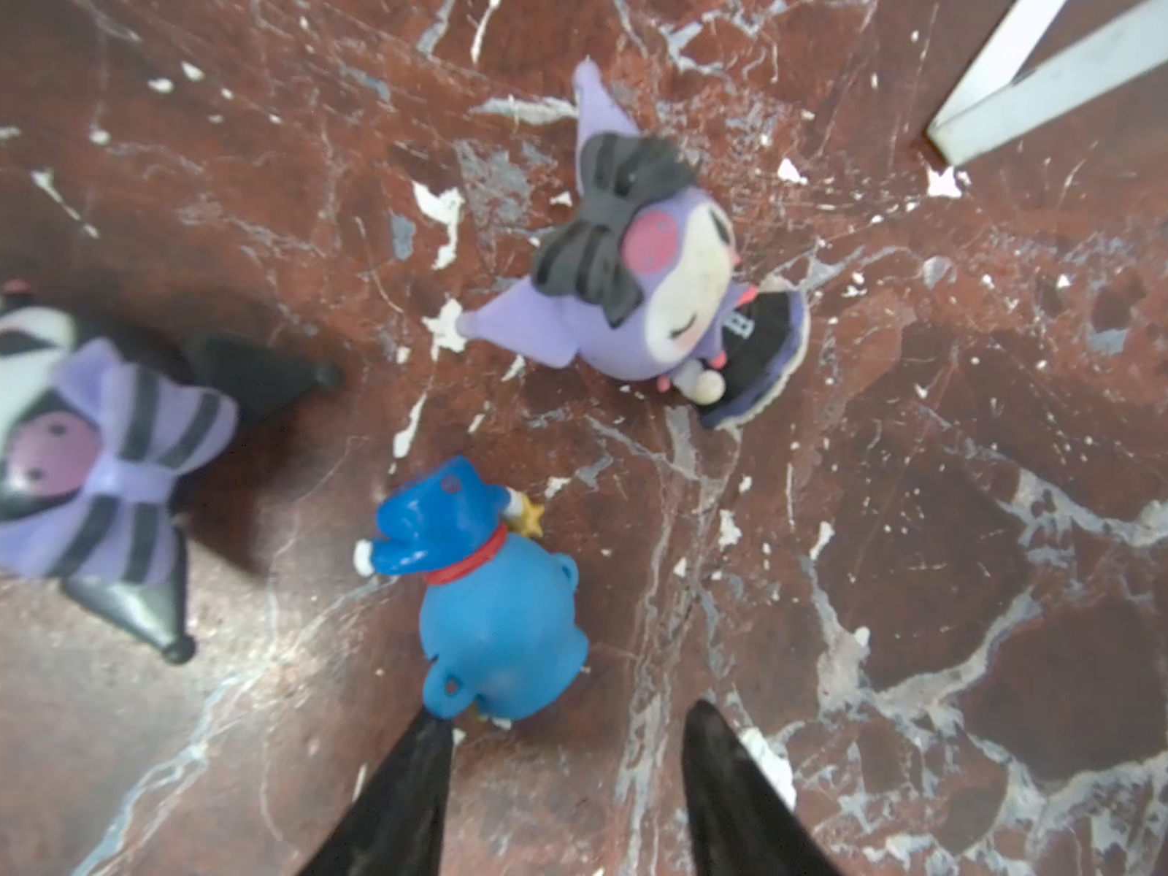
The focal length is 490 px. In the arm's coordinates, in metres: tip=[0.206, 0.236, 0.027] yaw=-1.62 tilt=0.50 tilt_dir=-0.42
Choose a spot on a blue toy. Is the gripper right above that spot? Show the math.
Blue toy: at (504, 640)
Where the gripper would land: (555, 723)
Gap right in the picture ≈ -0.010 m
Gap up in the picture ≈ 0.018 m
Picture right, in the arm's axes = (cos(yaw), sin(yaw)) = (cos(-1.62), sin(-1.62)) = (-0.049, -0.999)
Picture up, in the arm's axes = (-sin(yaw), cos(yaw)) = (0.999, -0.049)
Move = gap right * picture right + gap up * picture up = -0.010 * (-0.049, -0.999) + 0.018 * (0.999, -0.049) = (0.018, 0.009) m
Goal = tip + move = (0.206, 0.236) + (0.018, 0.009) = (0.224, 0.245) m
Distance to move = sqrt(0.018^2 + 0.009^2) = 0.02012 m
Lined up (within 0.02 m)? 0.02012 >= 0.02, so no
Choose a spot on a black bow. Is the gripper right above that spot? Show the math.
Black bow: at (635, 171)
Where the gripper would land: (555, 723)
Gap right in the picture ≈ 0.012 m
Gap up in the picture ≈ 0.092 m
Picture right, in the arm's axes = (cos(yaw), sin(yaw)) = (cos(-1.62), sin(-1.62)) = (-0.049, -0.999)
Picture up, in the arm's axes = (-sin(yaw), cos(yaw)) = (0.999, -0.049)
Move = gap right * picture right + gap up * picture up = 0.012 * (-0.049, -0.999) + 0.092 * (0.999, -0.049) = (0.091, -0.016) m
Goal = tip + move = (0.206, 0.236) + (0.091, -0.016) = (0.297, 0.220) m
Distance to move = sqrt(0.091^2 + (-0.016)^2) = 0.092 m
Lined up (within 0.02 m)? 0.092 >= 0.02, so no
